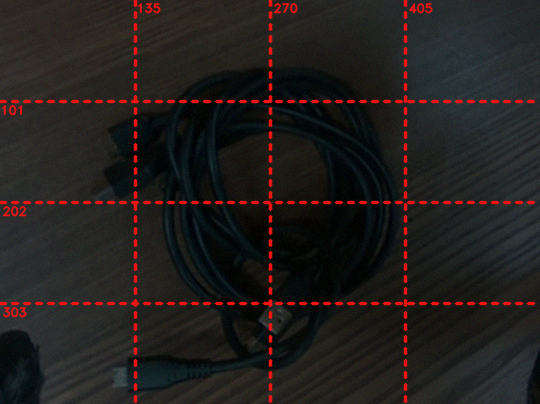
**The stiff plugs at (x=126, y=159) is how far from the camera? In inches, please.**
10.1

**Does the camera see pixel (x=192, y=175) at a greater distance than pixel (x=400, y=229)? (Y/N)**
N

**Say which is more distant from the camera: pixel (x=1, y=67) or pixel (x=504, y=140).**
pixel (x=504, y=140)

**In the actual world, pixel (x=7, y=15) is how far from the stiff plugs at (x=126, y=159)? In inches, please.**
3.5

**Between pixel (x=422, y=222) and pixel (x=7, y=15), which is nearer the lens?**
pixel (x=7, y=15)

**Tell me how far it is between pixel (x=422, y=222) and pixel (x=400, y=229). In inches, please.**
0.6

